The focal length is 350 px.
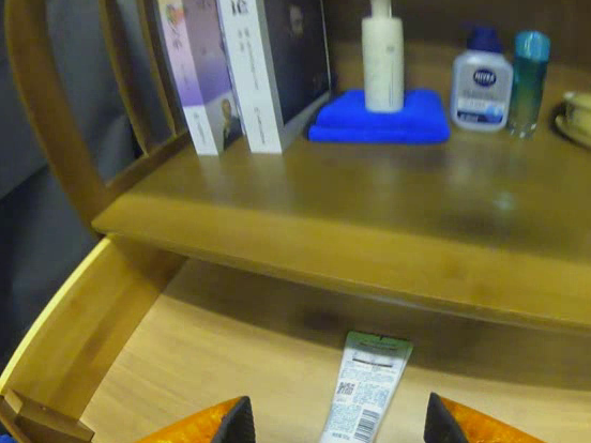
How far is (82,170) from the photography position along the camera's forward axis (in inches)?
10.68

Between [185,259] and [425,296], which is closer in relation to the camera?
[425,296]

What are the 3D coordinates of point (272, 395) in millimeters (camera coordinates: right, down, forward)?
(-23, 158, 249)

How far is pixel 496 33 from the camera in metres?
0.250

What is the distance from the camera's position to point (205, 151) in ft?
1.164

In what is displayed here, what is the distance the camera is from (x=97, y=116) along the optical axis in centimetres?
70.6

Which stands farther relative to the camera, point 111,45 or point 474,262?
point 111,45

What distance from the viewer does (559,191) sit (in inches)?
8.81

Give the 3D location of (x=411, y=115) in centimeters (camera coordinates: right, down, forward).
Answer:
(10.6, -12.0, 31.0)

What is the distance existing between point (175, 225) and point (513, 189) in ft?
0.865

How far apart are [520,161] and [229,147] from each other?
0.288 metres

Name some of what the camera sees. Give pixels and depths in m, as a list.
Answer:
- countertop (403, 231): 0.214 m
- tube (360, 408): 0.217 m
- drawer (190, 337): 0.312 m

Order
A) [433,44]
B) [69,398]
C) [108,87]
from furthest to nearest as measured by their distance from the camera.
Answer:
[108,87] > [433,44] > [69,398]

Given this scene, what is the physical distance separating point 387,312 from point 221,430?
220 millimetres

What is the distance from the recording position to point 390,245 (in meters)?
0.206

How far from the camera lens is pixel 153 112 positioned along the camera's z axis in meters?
0.342

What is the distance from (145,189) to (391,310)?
0.266 meters

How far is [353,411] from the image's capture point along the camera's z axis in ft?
0.707
